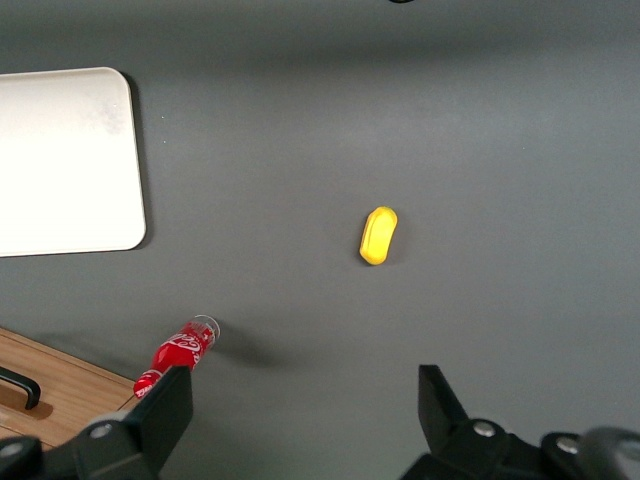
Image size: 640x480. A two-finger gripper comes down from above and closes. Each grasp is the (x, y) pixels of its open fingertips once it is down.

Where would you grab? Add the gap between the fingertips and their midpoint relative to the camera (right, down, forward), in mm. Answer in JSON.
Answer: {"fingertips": [[356, 228], [394, 239]], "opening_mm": 58, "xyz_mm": [75, -10, 564]}

